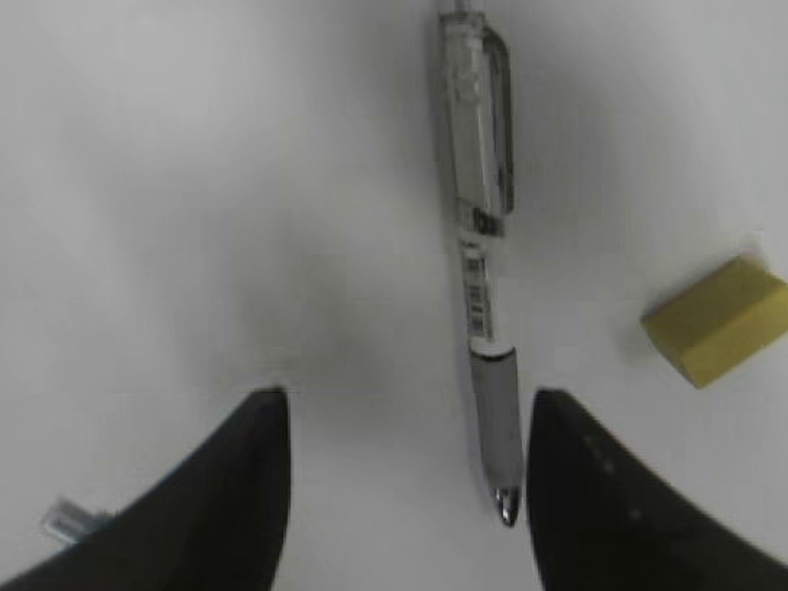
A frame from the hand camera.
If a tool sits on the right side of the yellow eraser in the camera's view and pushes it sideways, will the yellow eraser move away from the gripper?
no

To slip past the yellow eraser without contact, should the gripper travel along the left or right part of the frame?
left

